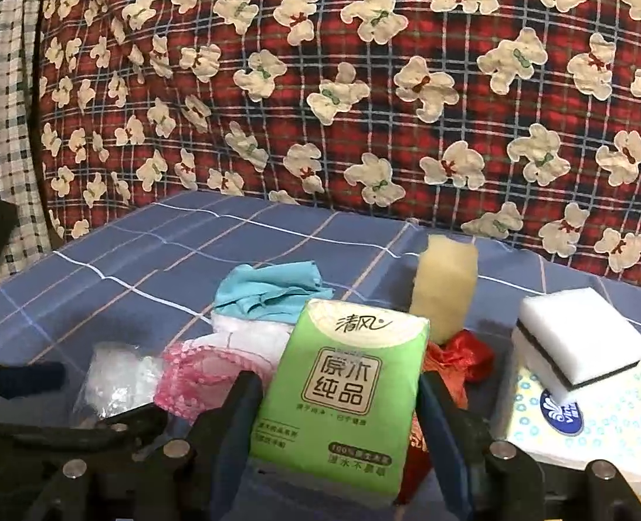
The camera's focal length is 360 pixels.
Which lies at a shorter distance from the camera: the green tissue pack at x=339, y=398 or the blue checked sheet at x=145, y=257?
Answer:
the green tissue pack
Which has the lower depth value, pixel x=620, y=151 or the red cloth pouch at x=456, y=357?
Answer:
the red cloth pouch at x=456, y=357
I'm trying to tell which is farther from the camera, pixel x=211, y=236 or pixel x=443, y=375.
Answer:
pixel x=211, y=236
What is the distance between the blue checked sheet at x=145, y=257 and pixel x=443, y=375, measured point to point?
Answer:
12.3 inches
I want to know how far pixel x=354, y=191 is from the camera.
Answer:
17.9 inches
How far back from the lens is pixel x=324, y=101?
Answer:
15.9 inches
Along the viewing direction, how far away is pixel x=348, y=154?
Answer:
16.8 inches
